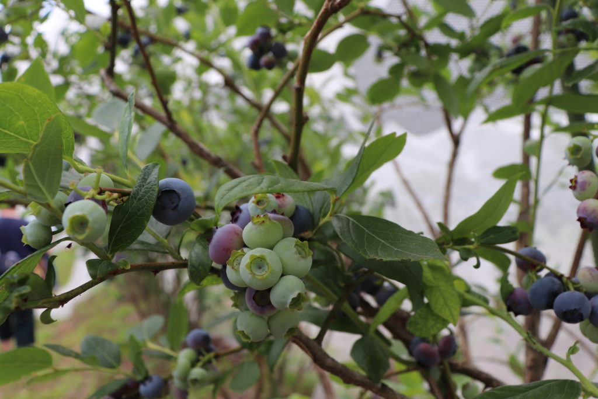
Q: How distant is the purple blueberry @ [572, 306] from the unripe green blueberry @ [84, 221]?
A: About 18.9 centimeters
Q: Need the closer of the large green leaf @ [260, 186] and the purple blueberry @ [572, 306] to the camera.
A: The large green leaf
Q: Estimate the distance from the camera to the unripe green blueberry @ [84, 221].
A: About 18.8 centimeters
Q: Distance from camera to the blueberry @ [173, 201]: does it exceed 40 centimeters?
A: No
